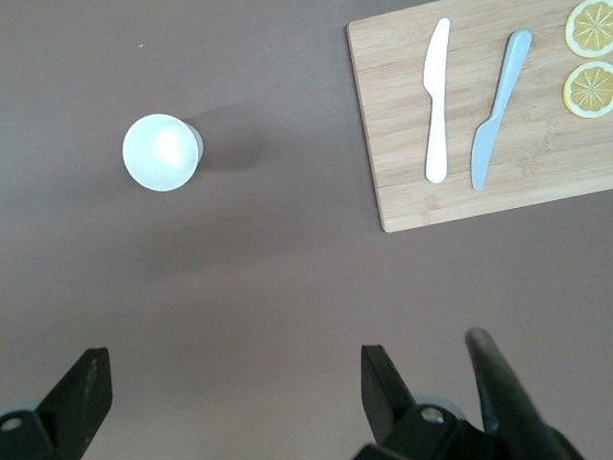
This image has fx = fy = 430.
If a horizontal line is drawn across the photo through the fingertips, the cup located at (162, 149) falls above it.
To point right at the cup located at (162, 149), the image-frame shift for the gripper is up.
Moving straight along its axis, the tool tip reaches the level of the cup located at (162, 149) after 32.3 cm.
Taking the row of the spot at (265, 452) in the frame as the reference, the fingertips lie above it.
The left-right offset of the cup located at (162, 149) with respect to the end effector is 9.9 cm left.
